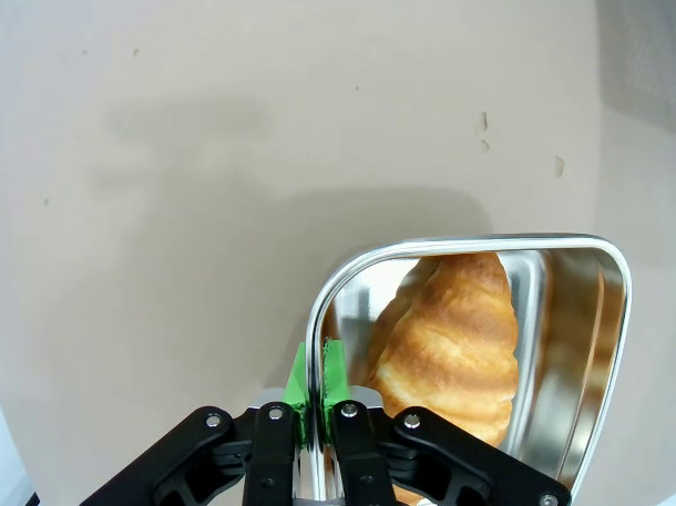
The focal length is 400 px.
(1) What depth does the camera see point (378, 181) at?
A. 0.139 meters B. 0.092 meters C. 0.209 meters
Solution: C
(2) Guess how far the bread at pixel (458, 342) is from the lens.
A. 0.156 meters B. 0.040 meters C. 0.020 meters D. 0.078 meters
Solution: A
(3) Distance, point (378, 181) to the bread at pixel (458, 342)?
A. 0.043 meters B. 0.064 meters C. 0.095 meters D. 0.029 meters
Solution: C
(4) Which of these is closer to the viewer: point (632, 317) or point (174, 374)?
A. point (632, 317) B. point (174, 374)
Solution: B
(5) Does point (341, 199) sit beyond the 0.35 meters mark from the camera?
A. Yes B. No
Solution: B
(6) Find the depth of point (112, 445).
A. 0.154 meters B. 0.109 meters C. 0.216 meters
Solution: C
